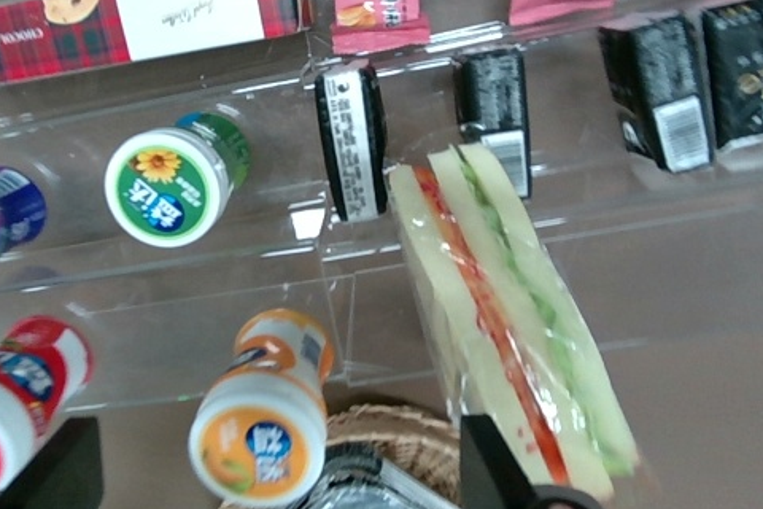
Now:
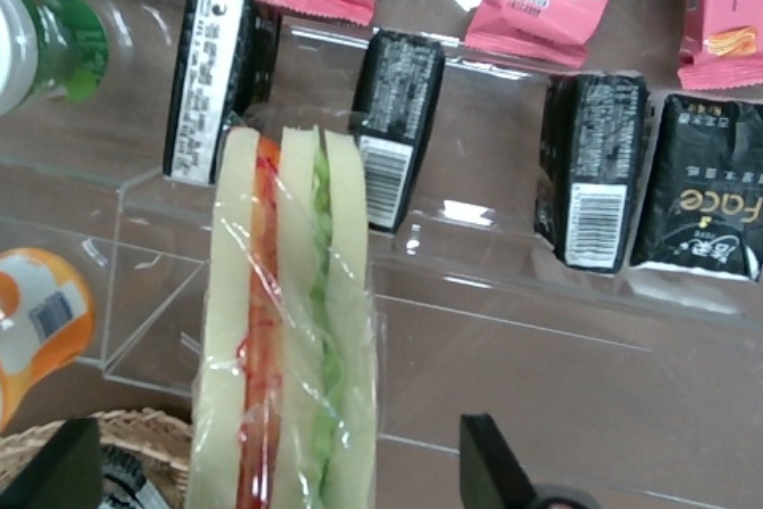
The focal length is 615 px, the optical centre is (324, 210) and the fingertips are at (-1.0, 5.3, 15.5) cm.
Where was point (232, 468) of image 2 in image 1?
[514, 398]
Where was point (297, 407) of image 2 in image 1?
[534, 344]
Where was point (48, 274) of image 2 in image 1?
[292, 324]
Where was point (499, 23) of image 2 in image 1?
out of view
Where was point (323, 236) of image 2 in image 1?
[495, 222]
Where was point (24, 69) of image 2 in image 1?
[224, 186]
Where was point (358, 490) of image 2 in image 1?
[602, 383]
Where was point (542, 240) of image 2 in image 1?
[639, 158]
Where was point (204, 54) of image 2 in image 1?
[343, 123]
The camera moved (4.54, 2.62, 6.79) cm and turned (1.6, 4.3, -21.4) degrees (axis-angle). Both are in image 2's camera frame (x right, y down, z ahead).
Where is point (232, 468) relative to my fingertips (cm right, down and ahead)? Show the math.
In image 1: (514, 398)
Lens distortion: small
Without the rotation = (514, 398) rotated by (-1.6, -4.3, 21.4) degrees = (384, 461)
Disparity in x = 384 - 232 = 152 px
Pixels from centre = 384 - 324 = 60 px
Depth = (focal length * move right - pixels from centre * move ahead) / disparity = (615 * 4.54 - 60 * 6.79) / 152 = (2792.1 - 407.4) / 152 = 2384.7 / 152 = 15.7 cm
Right of the camera = (x - centre x) * depth / focal length = (232 - 324) * 15.7 / 615 = -2.3 cm
Down from the camera = (y - centre y) * depth / focal length = (468 - 210) * 15.7 / 615 = 6.6 cm
Offset = (right, down, depth) - fingertips = (-2.3, 6.6, 15.7) - (-1.0, 5.3, 15.5) = (-1.3, 1.3, 0.2) cm
Between the fingers? maybe
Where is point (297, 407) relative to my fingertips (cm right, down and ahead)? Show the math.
In image 1: (534, 344)
Lens distortion: small
Without the rotation = (534, 344) rotated by (-1.6, -4.3, 21.4) degrees = (421, 417)
Disparity in x = 421 - 297 = 124 px
Pixels from centre = 421 - 324 = 97 px
Depth = (focal length * move right - pixels from centre * move ahead) / disparity = (615 * 4.54 - 97 * 6.79) / 124 = (2792.1 - 658.63) / 124 = 2133.47 / 124 = 17.2 cm
Right of the camera = (x - centre x) * depth / focal length = (297 - 324) * 17.2 / 615 = -0.8 cm
Down from the camera = (y - centre y) * depth / focal length = (407 - 210) * 17.2 / 615 = 5.5 cm
Offset = (right, down, depth) - fingertips = (-0.8, 5.5, 17.2) - (-1.0, 5.3, 15.5) = (0.2, 0.2, 1.7) cm
Between the fingers? no
